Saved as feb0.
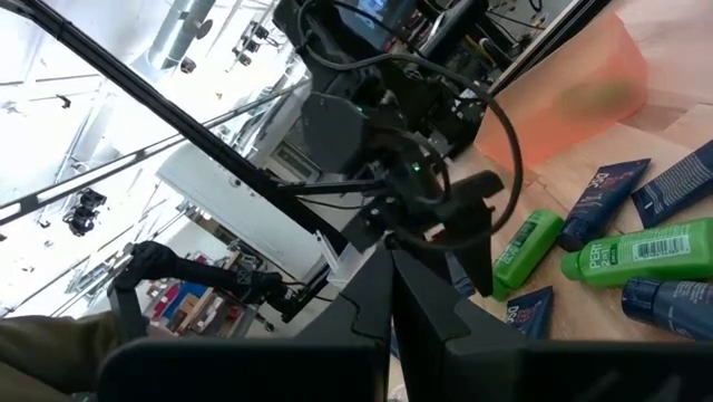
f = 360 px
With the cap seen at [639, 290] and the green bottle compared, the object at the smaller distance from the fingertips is the cap.
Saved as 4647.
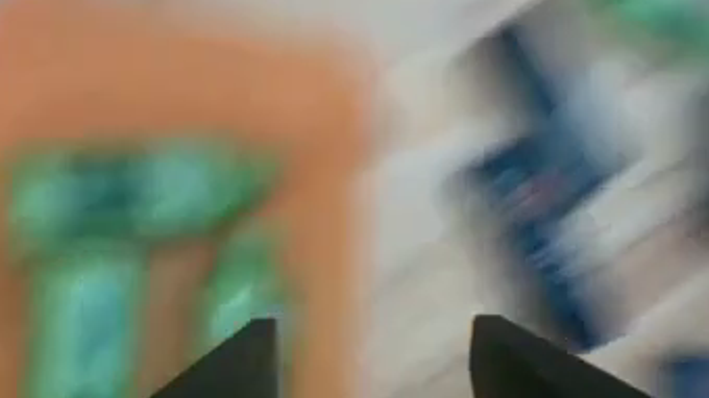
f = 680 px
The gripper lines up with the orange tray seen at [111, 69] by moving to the left.
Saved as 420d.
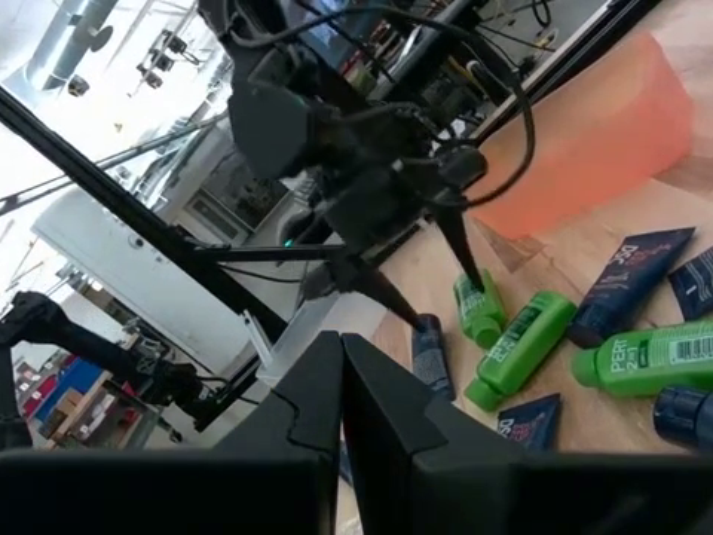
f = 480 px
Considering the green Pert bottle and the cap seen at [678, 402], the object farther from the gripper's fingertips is the green Pert bottle.
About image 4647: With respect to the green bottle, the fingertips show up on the right side of the frame.
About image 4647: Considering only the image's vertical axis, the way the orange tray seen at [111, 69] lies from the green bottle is up.
